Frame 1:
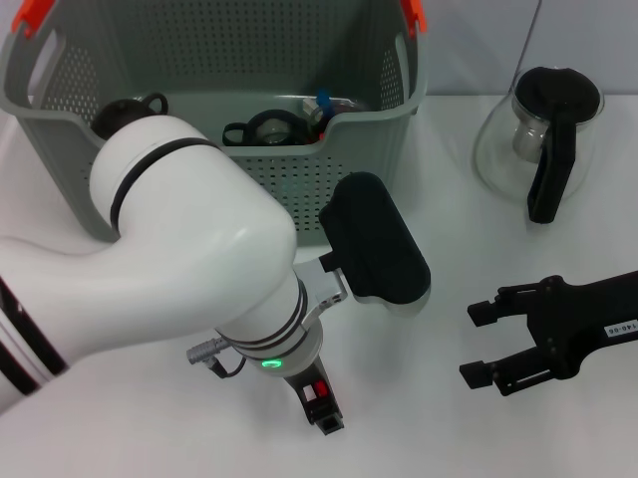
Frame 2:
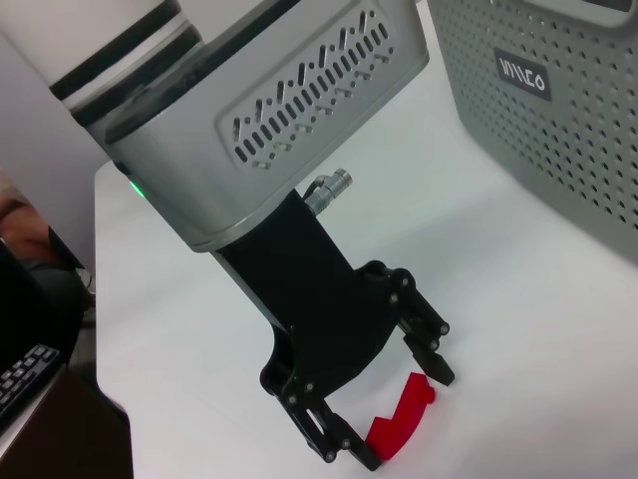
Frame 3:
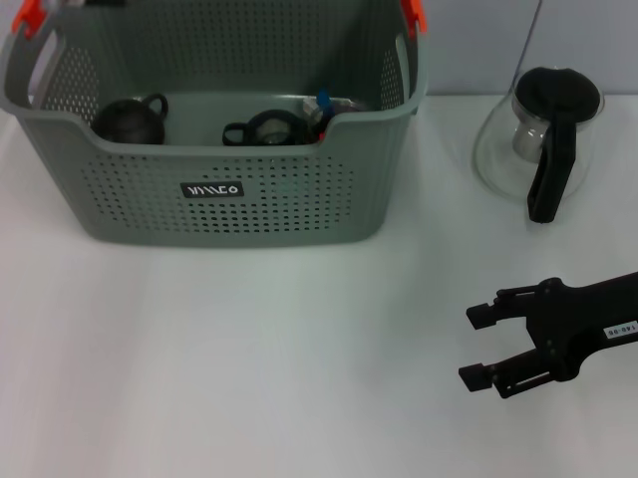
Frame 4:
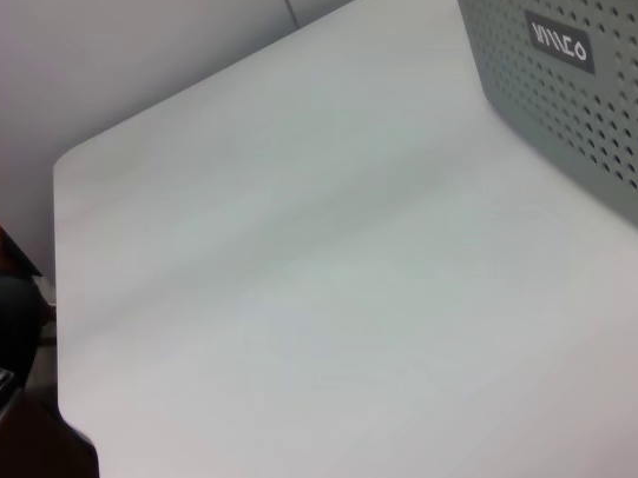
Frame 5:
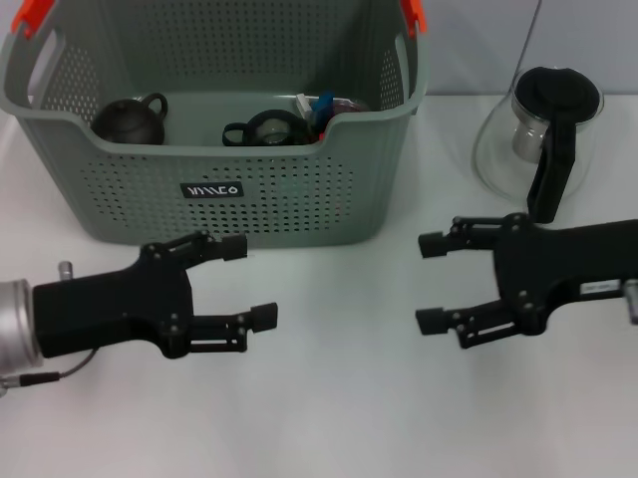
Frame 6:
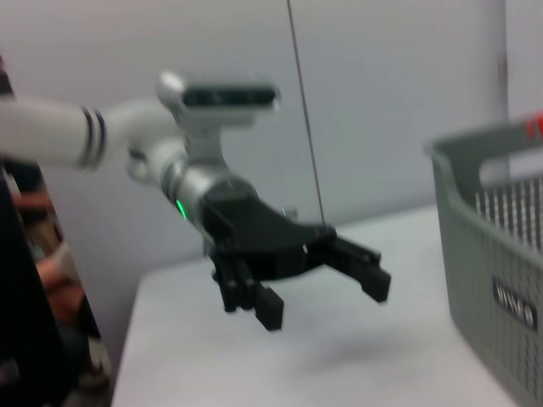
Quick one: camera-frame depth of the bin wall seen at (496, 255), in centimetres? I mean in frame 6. 37.7 centimeters.
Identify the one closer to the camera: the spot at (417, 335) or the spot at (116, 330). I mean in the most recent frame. The spot at (417, 335).
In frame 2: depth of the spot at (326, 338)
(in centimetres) 25.5 centimeters.
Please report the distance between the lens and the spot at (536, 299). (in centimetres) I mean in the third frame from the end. 37.1 centimeters.
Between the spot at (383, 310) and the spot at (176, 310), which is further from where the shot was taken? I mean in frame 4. The spot at (176, 310).
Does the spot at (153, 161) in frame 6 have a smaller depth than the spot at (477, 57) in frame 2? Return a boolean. False
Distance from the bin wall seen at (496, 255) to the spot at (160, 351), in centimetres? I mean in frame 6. 37.6 centimeters.
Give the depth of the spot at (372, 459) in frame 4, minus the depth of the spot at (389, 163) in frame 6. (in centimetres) -46.8 centimeters.
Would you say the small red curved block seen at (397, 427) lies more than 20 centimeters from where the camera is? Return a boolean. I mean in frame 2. True
